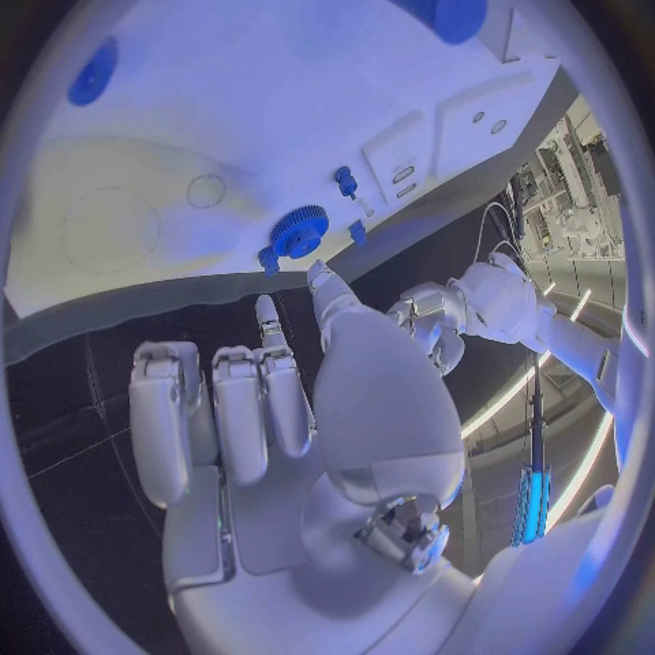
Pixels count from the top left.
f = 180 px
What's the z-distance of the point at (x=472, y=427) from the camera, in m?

around 1.657 metres

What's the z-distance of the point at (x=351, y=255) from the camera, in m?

around 0.392 metres

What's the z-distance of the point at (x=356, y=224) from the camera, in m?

around 0.234 metres

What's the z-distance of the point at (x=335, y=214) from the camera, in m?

around 0.195 metres

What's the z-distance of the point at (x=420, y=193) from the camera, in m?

around 0.217 metres

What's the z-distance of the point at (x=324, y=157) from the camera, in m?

around 0.108 metres

